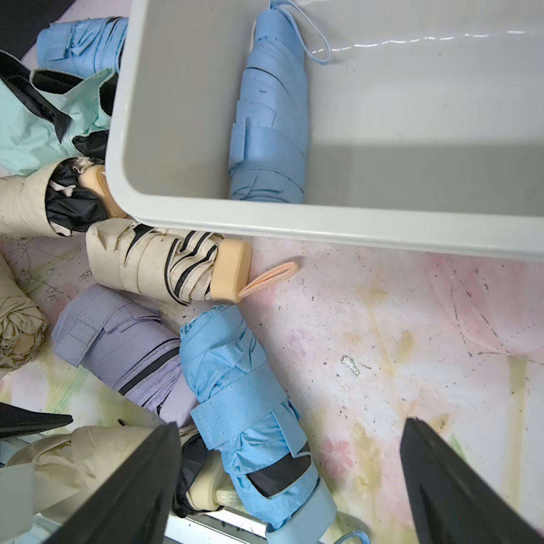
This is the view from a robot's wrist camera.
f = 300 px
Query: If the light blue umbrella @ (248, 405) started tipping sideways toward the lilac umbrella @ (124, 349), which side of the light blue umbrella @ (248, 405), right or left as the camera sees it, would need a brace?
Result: Left
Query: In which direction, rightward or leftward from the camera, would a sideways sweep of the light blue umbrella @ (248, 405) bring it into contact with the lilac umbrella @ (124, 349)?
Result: Leftward
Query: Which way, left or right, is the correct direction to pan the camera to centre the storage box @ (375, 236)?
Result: Right
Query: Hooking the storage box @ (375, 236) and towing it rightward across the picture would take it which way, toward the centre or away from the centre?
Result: Away from the centre
